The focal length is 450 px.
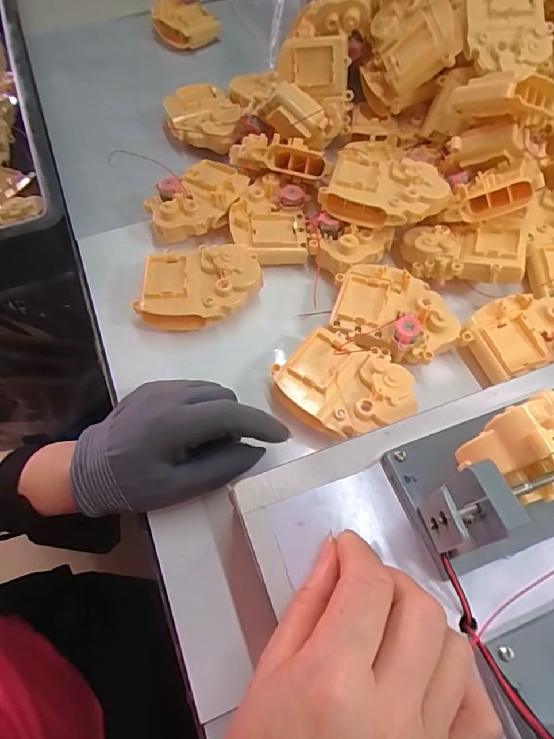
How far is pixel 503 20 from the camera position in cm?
38.9

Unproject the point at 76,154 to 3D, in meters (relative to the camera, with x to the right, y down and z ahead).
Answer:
(-0.210, -0.226, 0.477)

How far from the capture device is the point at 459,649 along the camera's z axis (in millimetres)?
181

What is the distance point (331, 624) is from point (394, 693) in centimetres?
3.0

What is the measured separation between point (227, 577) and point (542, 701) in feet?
0.565

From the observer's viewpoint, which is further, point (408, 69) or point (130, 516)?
point (130, 516)

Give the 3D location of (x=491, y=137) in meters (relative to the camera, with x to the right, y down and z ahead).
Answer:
(0.181, -0.195, 0.382)

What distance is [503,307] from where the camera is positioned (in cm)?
34.7

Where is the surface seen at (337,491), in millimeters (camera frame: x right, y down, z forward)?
(33, 67, 249)

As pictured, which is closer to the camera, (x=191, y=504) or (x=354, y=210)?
(x=191, y=504)

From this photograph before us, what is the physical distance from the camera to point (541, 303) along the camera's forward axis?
35.9 cm

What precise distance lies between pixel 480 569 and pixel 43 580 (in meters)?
0.417

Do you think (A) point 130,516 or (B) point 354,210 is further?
(A) point 130,516

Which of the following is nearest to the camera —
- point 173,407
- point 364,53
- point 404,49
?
point 173,407

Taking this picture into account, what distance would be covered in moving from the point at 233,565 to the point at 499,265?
0.296 meters

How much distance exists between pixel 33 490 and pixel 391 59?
0.472 m

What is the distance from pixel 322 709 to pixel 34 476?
0.229 m

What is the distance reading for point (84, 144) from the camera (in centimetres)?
48.5

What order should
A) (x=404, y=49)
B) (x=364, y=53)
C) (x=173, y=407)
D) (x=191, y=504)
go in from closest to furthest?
1. (x=173, y=407)
2. (x=191, y=504)
3. (x=404, y=49)
4. (x=364, y=53)

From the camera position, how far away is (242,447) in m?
0.289

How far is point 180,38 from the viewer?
553mm

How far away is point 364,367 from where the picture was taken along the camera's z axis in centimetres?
32.6

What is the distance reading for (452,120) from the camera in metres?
0.428
